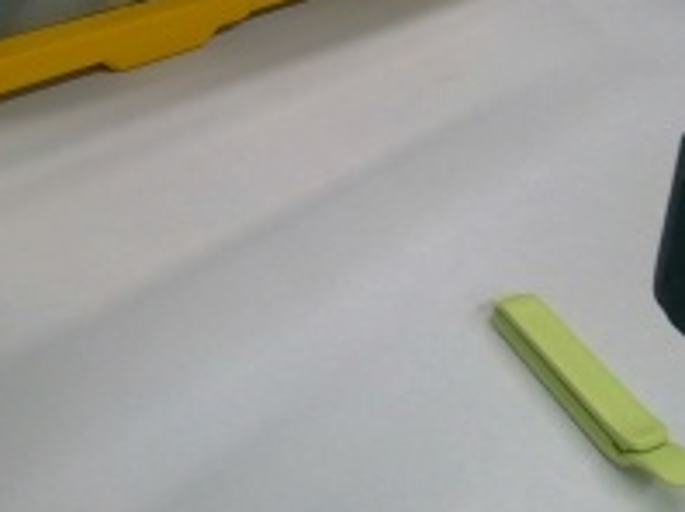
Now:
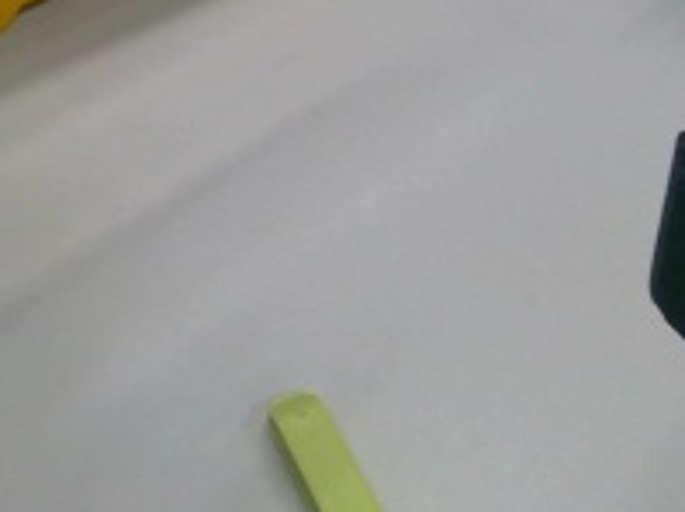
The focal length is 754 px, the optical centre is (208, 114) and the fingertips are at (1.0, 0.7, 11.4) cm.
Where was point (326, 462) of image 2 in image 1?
[555, 336]
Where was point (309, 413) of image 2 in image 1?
[532, 305]
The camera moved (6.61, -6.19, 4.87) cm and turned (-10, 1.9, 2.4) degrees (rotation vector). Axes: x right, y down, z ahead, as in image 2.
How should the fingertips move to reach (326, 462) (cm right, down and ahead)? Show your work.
Same point in image 1: (555, 336)
Lens distortion: small
Without the rotation = (555, 336) rotated by (10, -1.9, -2.4) degrees = (520, 183)
Shift in y = 183 − 462 = -279 px
Pixels from centre = 183 − 114 = 69 px
Depth = (focal length × move down − pixels from centre × move ahead) / shift = (754 × (-6.19) − 69 × 4.87) / (-279) = (-4667.26 − 336.03) / (-279) = -5003.29 / (-279) = 17.9 cm
Right of the camera = (x − centre x) × depth / focal length = (326 − 208) × 17.9 / 754 = 2.8 cm
Down from the camera = (y − centre y) × depth / focal length = (462 − 114) × 17.9 / 754 = 8.3 cm
From the fingertips = (right, down, depth) − fingertips = (2.8, 8.3, 17.9) − (1.0, 0.7, 11.4) = (1.8, 7.6, 6.5) cm
Would the fingertips close on that exact spot? no
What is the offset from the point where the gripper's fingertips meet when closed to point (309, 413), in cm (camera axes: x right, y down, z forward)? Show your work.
Same point in image 1: (532, 305)
Lens distortion: small
Without the rotation = (532, 305) rotated by (10, -1.9, -2.4) degrees = (499, 155)
Shift in y = 155 − 413 = -258 px
Pixels from centre = 155 − 114 = 41 px
Depth = (focal length × move down − pixels from centre × move ahead) / shift = (754 × (-6.19) − 41 × 4.87) / (-258) = (-4667.26 − 199.67) / (-258) = -4866.93 / (-258) = 18.9 cm
Right of the camera = (x − centre x) × depth / focal length = (309 − 208) × 18.9 / 754 = 2.5 cm
Down from the camera = (y − centre y) × depth / focal length = (413 − 114) × 18.9 / 754 = 7.5 cm
From the fingertips = (right, down, depth) − fingertips = (2.5, 7.5, 18.9) − (1.0, 0.7, 11.4) = (1.5, 6.8, 7.5) cm
Would the fingertips close on that exact spot? no
